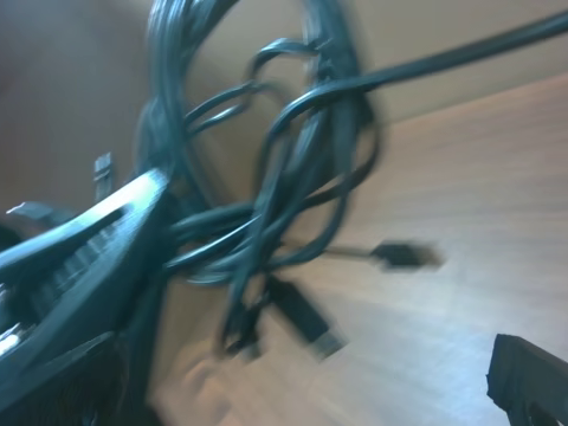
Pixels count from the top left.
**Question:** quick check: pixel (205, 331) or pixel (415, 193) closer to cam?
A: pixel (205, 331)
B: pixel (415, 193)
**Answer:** B

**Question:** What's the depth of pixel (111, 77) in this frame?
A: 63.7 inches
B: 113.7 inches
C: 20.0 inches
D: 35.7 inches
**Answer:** D

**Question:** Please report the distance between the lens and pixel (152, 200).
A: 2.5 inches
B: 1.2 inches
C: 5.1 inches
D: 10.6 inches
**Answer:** C

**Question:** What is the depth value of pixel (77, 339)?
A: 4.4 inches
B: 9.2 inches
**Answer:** A

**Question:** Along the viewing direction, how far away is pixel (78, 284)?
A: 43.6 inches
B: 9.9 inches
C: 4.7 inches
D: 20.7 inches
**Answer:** C

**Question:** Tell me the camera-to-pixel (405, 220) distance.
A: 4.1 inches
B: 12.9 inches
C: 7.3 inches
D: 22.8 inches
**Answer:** D

